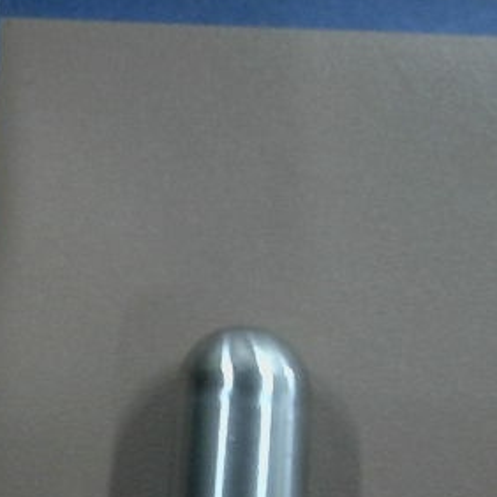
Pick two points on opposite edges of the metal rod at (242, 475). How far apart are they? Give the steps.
True span ≈ 2.1 cm
Opposite edges: (187, 473), (304, 479)
Span in pixels = sqrt((304 - 187)^2 + (479 - 473)^2) = 117 px
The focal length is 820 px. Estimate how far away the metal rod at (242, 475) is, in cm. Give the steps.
Depth = focal length * true span / span in pixels = 820 * 2.1 / 117 = 14.7 cm
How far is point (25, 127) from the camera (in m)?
0.173
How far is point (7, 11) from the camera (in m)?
0.179
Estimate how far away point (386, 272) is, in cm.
16.5
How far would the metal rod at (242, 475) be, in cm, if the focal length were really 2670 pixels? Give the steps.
Depth = focal length * true span / span in pixels = 2670 * 2.1 / 117 = 47.9 cm
